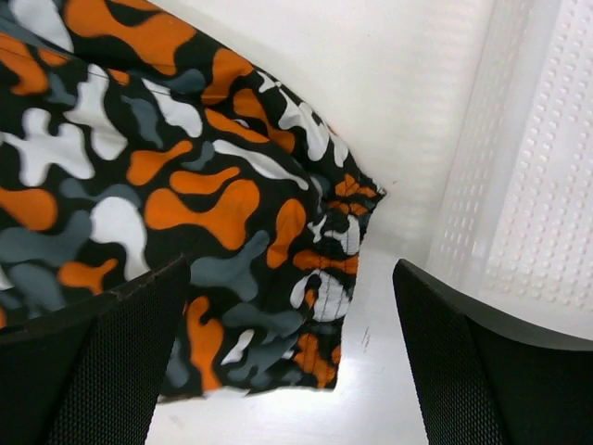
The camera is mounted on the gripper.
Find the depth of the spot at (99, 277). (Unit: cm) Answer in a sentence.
The spot at (99, 277) sits 20.2 cm from the camera.

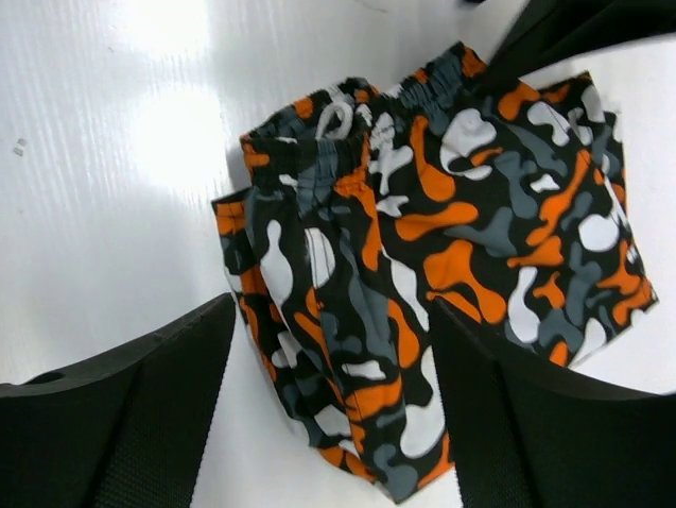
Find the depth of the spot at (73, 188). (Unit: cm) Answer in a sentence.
The spot at (73, 188) sits 21.3 cm from the camera.

